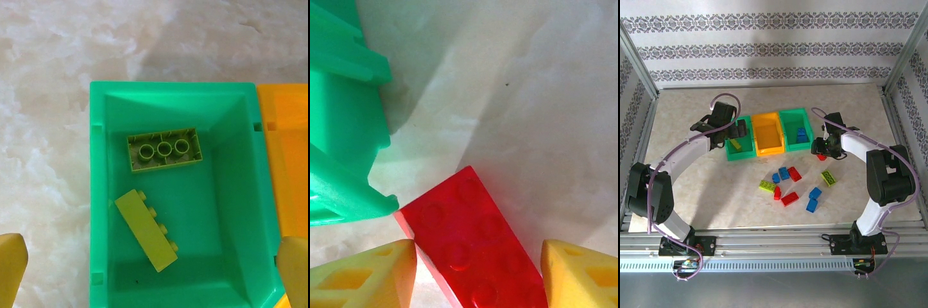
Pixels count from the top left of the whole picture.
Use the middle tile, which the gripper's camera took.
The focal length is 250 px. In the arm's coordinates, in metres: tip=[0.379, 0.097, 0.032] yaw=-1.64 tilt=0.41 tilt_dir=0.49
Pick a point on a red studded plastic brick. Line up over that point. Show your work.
Red studded plastic brick: pixel (474, 250)
Spot straight below the gripper: (479, 251)
Offset right in the image ≈ -0.001 m
Offset up in the image ≈ 0.001 m
Image right, in the arm's axes = (cos(yaw), sin(yaw)) = (cos(-1.64), sin(-1.64)) = (-0.069, -0.998)
Image up, in the arm's axes = (-sin(yaw), cos(yaw)) = (0.998, -0.069)
Move = offset right × image right + offset up × image up = -0.001 × (-0.069, -0.998) + 0.001 × (0.998, -0.069) = (0.001, 0.001) m
New position = tip + move = (0.379, 0.097) + (0.001, 0.001) = (0.380, 0.098) m
Length of the move = √(0.001² + 0.001²) = 0.001 m
Lined up to begin with (within 0.02 m)? 0.001 < 0.02, so yes
